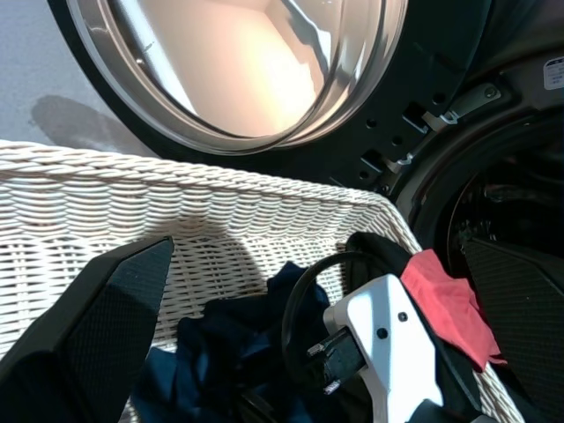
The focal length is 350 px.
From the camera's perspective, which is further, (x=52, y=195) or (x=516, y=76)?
(x=516, y=76)

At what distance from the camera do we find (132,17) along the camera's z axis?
12.24 inches

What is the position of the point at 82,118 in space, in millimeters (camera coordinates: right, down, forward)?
(-399, -192, 689)

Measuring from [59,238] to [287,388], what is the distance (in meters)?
0.172

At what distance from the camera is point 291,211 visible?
1.101 feet

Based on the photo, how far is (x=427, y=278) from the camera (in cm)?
34.3

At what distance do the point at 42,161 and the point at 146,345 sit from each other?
0.482 feet

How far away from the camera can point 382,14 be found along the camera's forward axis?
0.910 feet

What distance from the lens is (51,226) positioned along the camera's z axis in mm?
214

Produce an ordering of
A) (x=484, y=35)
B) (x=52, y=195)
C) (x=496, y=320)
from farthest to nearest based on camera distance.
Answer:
(x=484, y=35) > (x=52, y=195) > (x=496, y=320)

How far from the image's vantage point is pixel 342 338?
0.161 m

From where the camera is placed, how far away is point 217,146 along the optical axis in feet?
1.149

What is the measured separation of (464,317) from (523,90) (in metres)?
0.219

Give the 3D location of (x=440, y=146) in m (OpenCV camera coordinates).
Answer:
(0.169, -0.073, 0.372)

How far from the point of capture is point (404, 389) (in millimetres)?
164

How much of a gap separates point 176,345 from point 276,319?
7.1cm

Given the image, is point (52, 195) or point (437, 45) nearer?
point (52, 195)

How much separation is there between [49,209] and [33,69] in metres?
0.670

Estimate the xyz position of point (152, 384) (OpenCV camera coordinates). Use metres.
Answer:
(-0.077, 0.102, 0.207)

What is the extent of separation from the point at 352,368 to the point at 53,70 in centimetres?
83.6

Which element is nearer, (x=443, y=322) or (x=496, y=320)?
(x=496, y=320)

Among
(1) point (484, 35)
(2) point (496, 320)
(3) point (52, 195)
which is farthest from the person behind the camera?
(1) point (484, 35)

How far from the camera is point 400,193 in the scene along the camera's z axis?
1.386ft
